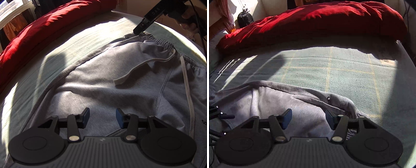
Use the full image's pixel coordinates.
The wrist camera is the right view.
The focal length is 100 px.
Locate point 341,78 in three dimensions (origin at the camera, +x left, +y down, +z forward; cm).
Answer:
(-10.1, -3.3, 28.5)

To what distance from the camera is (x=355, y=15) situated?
1.082 ft

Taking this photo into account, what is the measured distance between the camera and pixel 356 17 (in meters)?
0.332

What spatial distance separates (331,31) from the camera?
16.85 inches

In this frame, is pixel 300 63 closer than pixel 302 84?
No

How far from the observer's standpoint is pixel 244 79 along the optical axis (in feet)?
1.334

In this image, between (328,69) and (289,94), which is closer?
(289,94)

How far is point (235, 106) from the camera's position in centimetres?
31.8

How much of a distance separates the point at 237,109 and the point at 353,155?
412 mm

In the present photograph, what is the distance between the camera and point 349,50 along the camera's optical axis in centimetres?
35.1

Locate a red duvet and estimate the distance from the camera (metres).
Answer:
(325,16), 0.375 metres

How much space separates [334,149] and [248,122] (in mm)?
76

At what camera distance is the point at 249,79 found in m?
0.392

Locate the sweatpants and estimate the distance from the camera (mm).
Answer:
(286, 103), 254 mm

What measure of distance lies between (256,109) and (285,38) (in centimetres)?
43.0

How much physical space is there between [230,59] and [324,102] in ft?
3.219

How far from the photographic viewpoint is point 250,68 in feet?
1.466

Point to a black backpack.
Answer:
(245, 18)

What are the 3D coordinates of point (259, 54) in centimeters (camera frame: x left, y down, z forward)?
(30.5, -21.1, 50.9)
